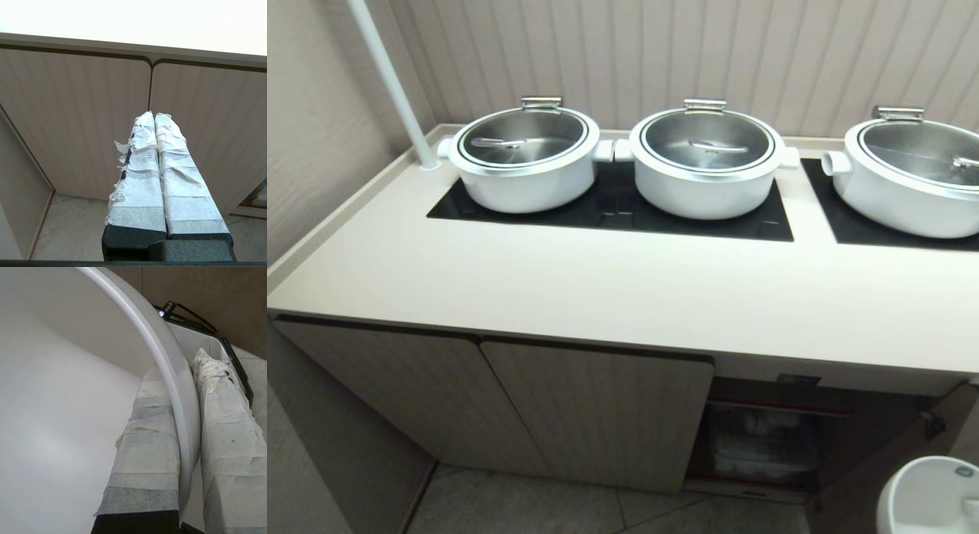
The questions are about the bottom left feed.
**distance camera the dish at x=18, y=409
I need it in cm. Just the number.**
17.6

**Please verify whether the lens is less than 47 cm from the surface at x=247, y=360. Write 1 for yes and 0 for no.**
0

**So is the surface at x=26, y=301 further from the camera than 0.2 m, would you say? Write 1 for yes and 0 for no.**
0

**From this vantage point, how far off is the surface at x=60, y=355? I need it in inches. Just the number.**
6.8

